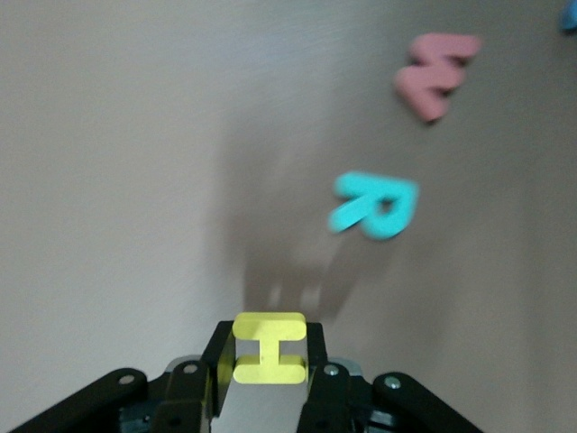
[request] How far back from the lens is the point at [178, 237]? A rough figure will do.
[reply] By my estimate, the point at [178, 237] is 17 centimeters from the camera.
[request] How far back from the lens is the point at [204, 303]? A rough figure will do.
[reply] By my estimate, the point at [204, 303] is 18 centimeters from the camera.
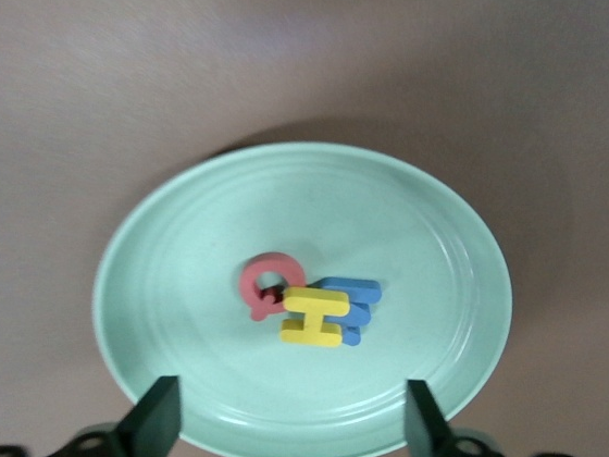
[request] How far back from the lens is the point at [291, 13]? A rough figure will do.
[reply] By my estimate, the point at [291, 13] is 16 centimeters from the camera.
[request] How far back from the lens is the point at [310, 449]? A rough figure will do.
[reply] By my estimate, the point at [310, 449] is 25 centimeters from the camera.
